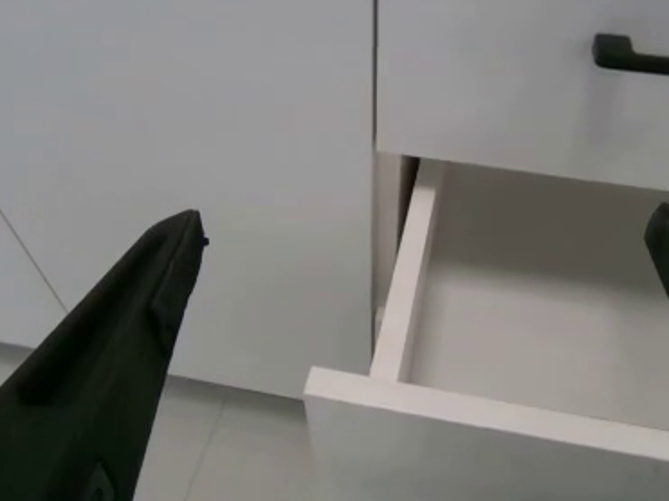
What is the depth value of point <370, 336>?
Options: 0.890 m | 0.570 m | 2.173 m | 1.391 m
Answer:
0.570 m
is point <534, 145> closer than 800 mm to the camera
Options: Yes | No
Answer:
Yes
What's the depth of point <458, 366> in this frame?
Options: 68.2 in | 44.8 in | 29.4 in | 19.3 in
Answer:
19.3 in
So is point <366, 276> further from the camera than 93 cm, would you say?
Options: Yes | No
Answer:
No
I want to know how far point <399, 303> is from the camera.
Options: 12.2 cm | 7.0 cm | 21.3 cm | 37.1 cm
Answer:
37.1 cm
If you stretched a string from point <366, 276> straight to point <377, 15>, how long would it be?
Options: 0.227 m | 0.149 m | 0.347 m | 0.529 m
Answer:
0.227 m
